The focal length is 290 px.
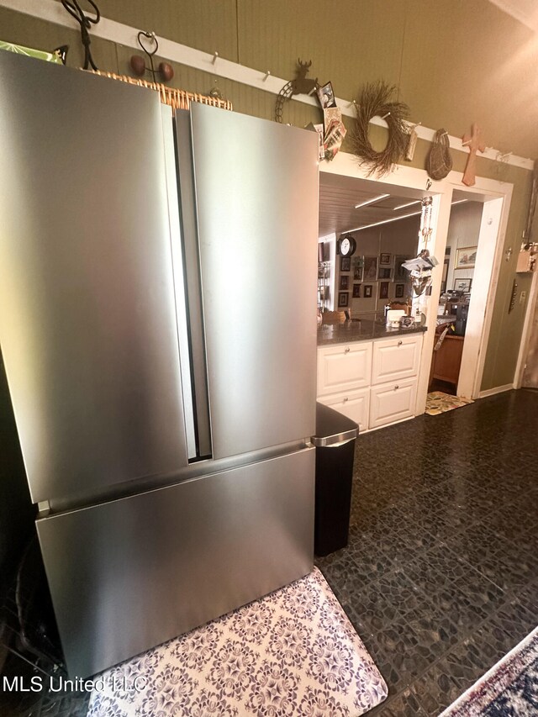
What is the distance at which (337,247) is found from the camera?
577 cm

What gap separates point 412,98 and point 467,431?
2727 millimetres

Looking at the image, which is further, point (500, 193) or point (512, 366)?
point (512, 366)

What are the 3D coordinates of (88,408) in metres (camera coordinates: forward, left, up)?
(0.82, 0.51, -0.14)

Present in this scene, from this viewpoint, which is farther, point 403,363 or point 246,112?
point 403,363

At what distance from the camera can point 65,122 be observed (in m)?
0.68

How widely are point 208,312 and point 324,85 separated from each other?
181cm

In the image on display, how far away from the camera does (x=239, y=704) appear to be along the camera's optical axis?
930mm

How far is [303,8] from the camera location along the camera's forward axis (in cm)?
163

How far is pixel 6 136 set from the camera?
2.11 ft

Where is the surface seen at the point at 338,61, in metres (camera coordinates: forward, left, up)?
(1.79, -0.43, 1.83)

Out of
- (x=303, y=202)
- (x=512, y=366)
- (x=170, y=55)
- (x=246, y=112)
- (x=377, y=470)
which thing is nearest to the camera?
(x=303, y=202)

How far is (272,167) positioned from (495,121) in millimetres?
3048

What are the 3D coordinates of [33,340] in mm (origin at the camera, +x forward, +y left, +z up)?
(737, 599, 47)

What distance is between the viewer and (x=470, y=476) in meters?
2.05

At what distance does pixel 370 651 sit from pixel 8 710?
120 centimetres

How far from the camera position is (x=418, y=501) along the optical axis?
1.81m

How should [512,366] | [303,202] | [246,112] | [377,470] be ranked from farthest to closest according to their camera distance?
[512,366], [377,470], [246,112], [303,202]

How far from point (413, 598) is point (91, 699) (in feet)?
4.05

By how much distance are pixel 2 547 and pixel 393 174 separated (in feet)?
9.91

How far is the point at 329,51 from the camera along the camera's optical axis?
69.0 inches

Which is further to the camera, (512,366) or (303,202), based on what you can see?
(512,366)

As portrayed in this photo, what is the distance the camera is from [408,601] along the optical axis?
1229 millimetres
